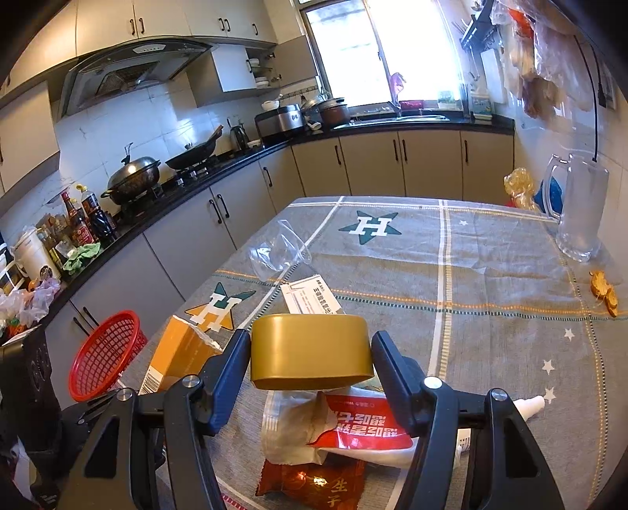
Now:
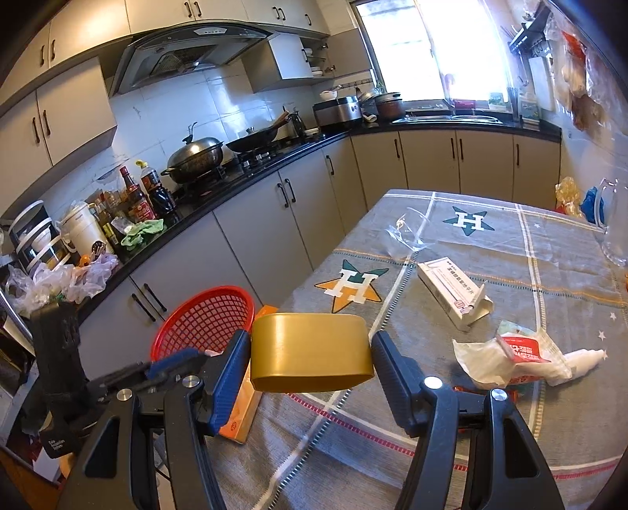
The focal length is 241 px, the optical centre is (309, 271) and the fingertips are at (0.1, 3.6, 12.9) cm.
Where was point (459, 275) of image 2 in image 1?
[324, 298]
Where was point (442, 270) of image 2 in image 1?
[306, 292]
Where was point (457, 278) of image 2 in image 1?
[321, 301]
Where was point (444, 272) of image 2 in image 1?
[308, 293]
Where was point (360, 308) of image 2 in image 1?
[214, 337]
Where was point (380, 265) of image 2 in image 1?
[249, 286]
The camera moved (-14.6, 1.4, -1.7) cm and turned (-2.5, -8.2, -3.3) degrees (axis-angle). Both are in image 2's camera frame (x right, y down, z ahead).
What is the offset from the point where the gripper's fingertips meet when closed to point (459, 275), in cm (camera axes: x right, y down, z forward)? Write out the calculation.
Same point in image 1: (324, 298)
Lens distortion: too large to triangulate
Estimated depth ≈ 27.5 cm
Right of the camera ≈ 19.8 cm
Down from the camera ≈ 0.6 cm
From the fingertips = (right, down, depth) − fingertips = (19.8, 0.6, 27.5) − (0.1, 3.6, 12.9) = (19.7, -3.0, 14.6) cm
Between the fingers? no
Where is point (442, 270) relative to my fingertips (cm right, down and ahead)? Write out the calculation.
Same point in image 1: (306, 292)
Lens distortion: too large to triangulate
Estimated depth ≈ 29.1 cm
Right of the camera ≈ 18.0 cm
Down from the camera ≈ 0.0 cm
From the fingertips = (right, down, depth) − fingertips = (18.0, 0.0, 29.1) − (0.1, 3.6, 12.9) = (17.9, -3.6, 16.2) cm
Between the fingers? no
